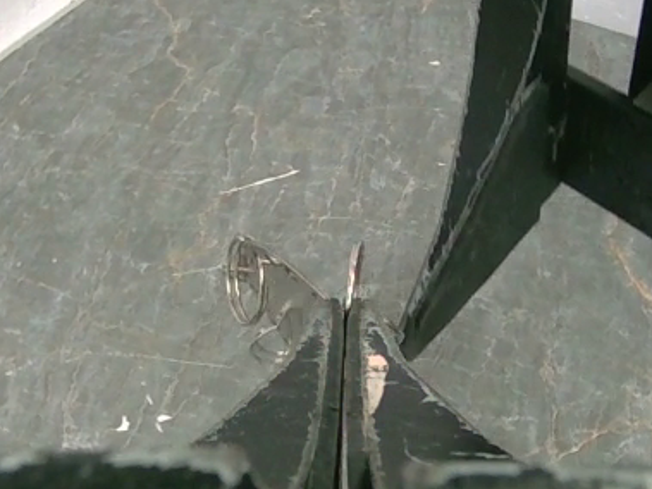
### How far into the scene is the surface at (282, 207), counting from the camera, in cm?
Maybe 60.4cm.

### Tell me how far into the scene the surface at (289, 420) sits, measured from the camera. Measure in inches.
Depth: 3.5in.

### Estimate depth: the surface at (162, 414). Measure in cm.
Somewhere near 48.9cm.

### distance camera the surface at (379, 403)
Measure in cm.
Looks like 9.4cm.

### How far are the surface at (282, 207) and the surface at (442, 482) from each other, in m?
Roughly 0.573m.

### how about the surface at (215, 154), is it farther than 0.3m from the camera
yes

